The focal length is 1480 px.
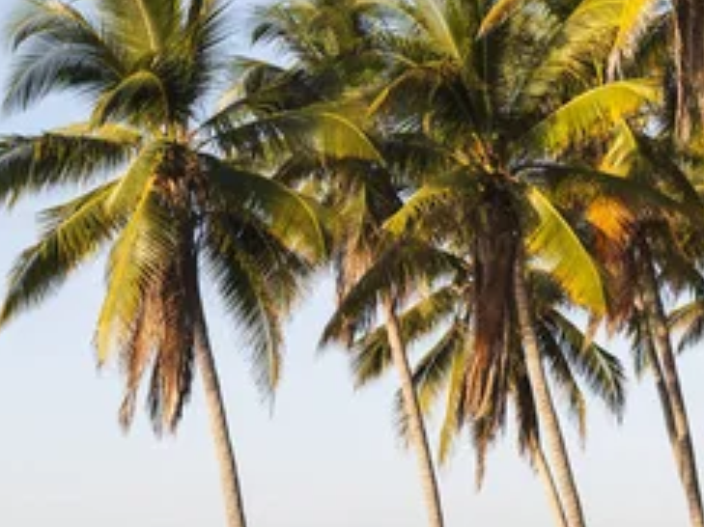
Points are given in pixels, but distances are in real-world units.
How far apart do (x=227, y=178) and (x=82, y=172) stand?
6.75 feet

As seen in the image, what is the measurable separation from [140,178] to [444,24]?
4.66 meters

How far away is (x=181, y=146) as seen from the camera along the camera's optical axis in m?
18.2

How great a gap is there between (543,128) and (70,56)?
5.95 meters

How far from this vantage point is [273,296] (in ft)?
64.1

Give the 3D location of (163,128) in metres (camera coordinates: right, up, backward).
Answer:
(-2.33, 1.67, -18.32)

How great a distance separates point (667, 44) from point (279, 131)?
5.52 metres

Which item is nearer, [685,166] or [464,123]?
[464,123]

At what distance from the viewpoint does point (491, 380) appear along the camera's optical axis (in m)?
19.8

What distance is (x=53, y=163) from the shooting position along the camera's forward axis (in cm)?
1864

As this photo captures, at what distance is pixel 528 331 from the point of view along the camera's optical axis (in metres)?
18.8

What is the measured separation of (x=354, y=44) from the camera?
21445 mm

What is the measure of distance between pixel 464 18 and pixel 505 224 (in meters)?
2.78

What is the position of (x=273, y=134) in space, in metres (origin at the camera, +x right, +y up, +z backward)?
(-0.98, 1.62, -18.55)

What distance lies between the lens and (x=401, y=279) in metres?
20.5

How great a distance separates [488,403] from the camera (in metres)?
20.8

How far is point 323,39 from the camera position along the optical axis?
21.9 m

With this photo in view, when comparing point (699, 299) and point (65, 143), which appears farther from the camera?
point (699, 299)

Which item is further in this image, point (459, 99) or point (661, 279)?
point (661, 279)

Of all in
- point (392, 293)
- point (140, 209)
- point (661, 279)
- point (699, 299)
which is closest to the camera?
point (140, 209)

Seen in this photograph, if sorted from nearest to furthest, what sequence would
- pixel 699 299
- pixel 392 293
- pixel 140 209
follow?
pixel 140 209
pixel 392 293
pixel 699 299

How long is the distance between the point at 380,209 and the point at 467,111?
2714 millimetres

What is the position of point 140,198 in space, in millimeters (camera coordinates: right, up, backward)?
(-2510, 775, -17565)
